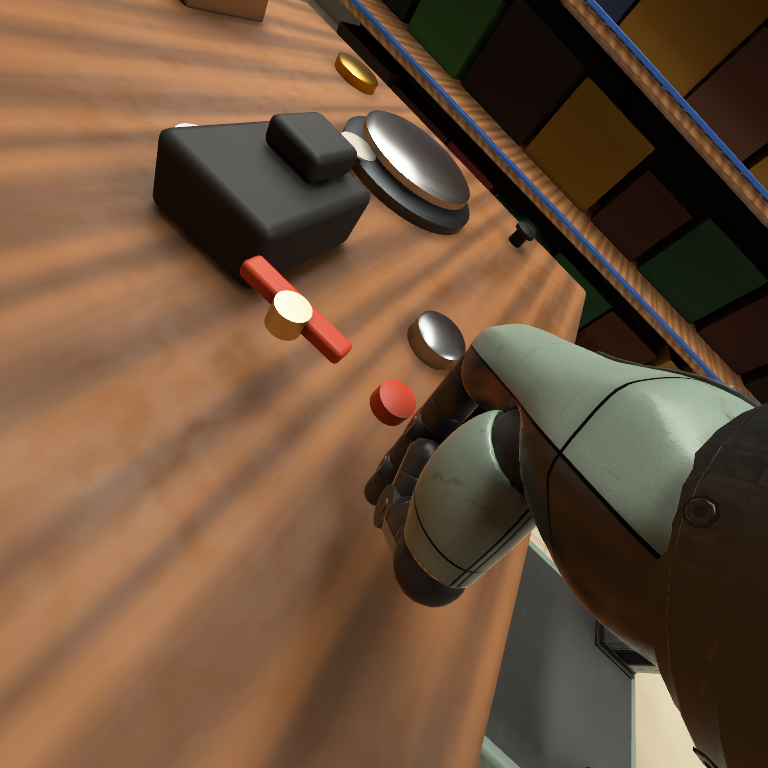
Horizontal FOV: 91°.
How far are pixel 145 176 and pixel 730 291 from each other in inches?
90.47

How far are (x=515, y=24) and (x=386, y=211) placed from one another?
5.960 ft

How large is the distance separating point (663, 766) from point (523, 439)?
1.892 m

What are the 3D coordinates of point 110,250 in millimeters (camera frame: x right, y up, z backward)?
(-160, 78, -221)

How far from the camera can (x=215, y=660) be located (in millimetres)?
157

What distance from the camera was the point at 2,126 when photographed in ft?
0.731

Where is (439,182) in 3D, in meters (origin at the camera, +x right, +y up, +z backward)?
(0.065, 0.238, -0.444)

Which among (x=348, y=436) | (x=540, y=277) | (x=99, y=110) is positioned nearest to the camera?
(x=348, y=436)

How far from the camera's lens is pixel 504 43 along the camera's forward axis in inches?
63.44

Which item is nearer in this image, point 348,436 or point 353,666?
point 353,666

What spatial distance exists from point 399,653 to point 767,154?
217.2 cm

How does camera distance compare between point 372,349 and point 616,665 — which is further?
point 616,665

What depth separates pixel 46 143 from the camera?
9.17 inches

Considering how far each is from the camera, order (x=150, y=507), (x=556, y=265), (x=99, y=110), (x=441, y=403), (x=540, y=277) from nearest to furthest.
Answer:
1. (x=441, y=403)
2. (x=150, y=507)
3. (x=99, y=110)
4. (x=540, y=277)
5. (x=556, y=265)

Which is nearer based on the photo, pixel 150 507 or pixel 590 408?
pixel 590 408

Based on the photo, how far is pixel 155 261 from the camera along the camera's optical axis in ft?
0.765

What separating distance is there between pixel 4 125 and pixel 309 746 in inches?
14.51

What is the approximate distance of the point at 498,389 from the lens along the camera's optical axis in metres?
0.101

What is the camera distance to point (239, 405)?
0.217m

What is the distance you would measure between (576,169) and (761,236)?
1.094 metres

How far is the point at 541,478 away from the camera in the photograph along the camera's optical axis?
0.229ft

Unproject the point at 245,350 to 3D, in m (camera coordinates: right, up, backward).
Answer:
(-0.087, 0.021, -0.236)

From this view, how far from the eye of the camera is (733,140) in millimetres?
1434
